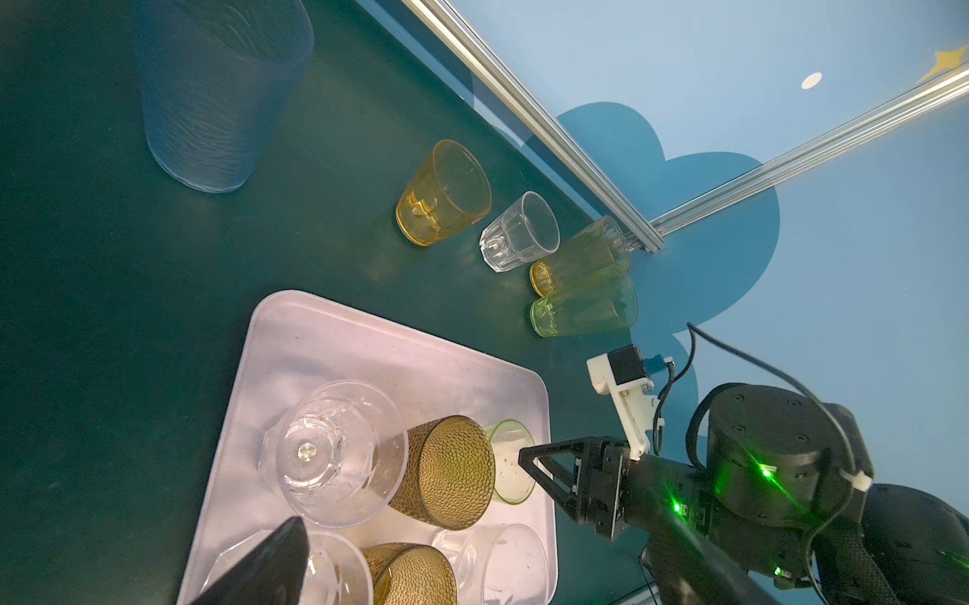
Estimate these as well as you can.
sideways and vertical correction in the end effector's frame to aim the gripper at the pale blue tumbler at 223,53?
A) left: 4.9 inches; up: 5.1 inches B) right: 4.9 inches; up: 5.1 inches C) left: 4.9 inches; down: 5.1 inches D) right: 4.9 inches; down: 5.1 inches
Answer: A
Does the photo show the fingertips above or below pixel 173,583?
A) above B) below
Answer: A
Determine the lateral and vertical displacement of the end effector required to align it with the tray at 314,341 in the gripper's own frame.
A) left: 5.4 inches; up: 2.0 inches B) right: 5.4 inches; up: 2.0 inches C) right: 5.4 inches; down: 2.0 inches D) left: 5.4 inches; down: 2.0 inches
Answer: D
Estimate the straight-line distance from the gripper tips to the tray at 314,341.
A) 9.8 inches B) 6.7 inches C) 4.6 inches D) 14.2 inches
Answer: A
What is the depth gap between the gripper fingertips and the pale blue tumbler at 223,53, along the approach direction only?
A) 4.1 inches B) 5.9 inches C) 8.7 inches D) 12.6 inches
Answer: B
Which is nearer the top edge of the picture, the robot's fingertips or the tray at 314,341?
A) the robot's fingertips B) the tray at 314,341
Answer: B
